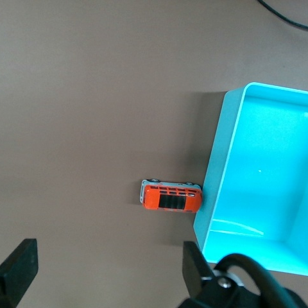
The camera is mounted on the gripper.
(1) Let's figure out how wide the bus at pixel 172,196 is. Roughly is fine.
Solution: A gripper closing on the bus at pixel 172,196 needs an opening of about 6 cm.
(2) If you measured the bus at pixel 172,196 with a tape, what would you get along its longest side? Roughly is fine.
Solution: At full length, the bus at pixel 172,196 measures close to 12 cm.
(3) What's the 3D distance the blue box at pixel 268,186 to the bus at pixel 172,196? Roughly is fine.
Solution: The vector from the blue box at pixel 268,186 to the bus at pixel 172,196 has a length of 22 cm.
